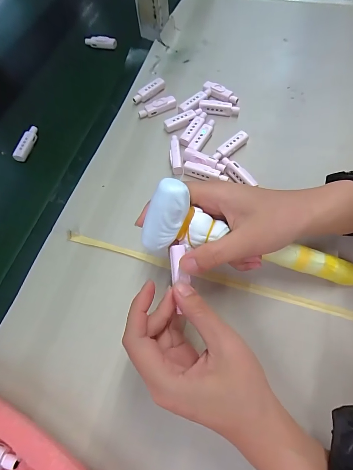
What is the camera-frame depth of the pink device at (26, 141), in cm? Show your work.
Edges: (36, 126), (16, 161)
Physical span across the view: about 5.7 cm
Span in pixels = sqrt((36 - 16)^2 + (161 - 126)^2) = 40 px
Focal length: about 280 px
Depth = focal length * physical span / span in pixels = 280 * 5.7 / 40 = 39.9 cm
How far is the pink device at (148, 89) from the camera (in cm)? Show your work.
Edges: (133, 101), (164, 81)
Physical span across the view: about 5.6 cm
Span in pixels = sqrt((164 - 133)^2 + (101 - 81)^2) = 37 px
Depth = focal length * physical span / span in pixels = 280 * 5.6 / 37 = 42.4 cm
